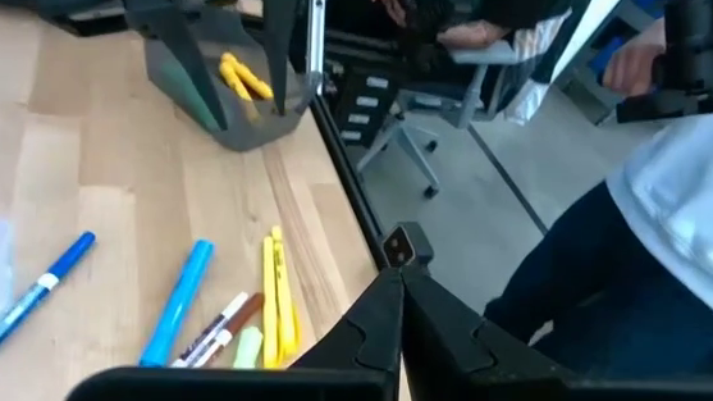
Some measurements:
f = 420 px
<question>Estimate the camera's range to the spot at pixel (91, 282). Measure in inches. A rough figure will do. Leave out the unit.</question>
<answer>13</answer>
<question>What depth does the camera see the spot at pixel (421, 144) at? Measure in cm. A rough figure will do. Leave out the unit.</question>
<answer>228</answer>
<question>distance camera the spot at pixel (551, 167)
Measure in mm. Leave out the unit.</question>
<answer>2710</answer>
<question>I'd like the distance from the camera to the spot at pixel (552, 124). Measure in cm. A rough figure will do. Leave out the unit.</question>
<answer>322</answer>
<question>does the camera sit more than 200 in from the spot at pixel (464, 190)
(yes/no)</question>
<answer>no</answer>
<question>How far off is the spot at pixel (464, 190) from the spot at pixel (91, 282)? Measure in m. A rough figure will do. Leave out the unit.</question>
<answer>1.96</answer>
